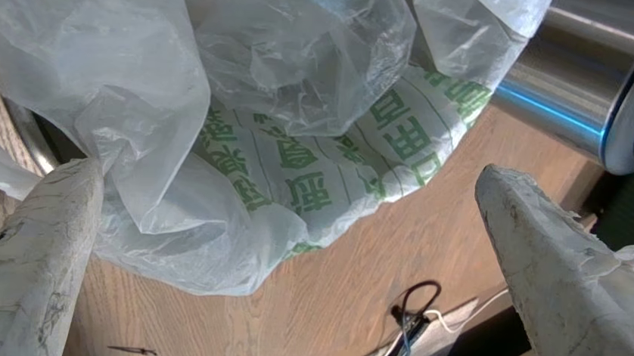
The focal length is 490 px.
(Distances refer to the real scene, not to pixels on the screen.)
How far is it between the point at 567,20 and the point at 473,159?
0.610m

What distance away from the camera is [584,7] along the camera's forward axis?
13.04 inches

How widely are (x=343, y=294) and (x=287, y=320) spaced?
130mm

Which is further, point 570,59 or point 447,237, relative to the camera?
point 447,237

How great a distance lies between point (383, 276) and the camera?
1.010 metres

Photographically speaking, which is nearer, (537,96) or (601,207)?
(537,96)

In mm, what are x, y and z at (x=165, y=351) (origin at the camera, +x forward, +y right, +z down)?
(728, -237, 270)

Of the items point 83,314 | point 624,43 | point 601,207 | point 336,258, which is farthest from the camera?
point 601,207

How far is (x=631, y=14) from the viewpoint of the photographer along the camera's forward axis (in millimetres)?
310

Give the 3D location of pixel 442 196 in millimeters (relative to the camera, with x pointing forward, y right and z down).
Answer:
(948, 231, 34)

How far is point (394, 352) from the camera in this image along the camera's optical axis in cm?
127.1

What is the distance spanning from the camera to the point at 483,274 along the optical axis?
52.63 inches

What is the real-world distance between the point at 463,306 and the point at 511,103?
111.6 cm

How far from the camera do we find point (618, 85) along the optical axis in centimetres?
31.9

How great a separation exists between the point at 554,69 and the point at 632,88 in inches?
2.00

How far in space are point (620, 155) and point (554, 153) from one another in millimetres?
823

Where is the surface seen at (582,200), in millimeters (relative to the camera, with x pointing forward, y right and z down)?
(1430, 718, 65)

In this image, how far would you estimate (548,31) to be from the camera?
0.352 meters

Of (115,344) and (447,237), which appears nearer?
(115,344)

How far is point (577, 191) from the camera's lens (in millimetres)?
1356

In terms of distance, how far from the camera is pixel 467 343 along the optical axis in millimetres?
1603

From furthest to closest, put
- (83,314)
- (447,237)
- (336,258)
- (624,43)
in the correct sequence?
(447,237) > (336,258) > (83,314) > (624,43)

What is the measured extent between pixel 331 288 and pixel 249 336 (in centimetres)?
17.9
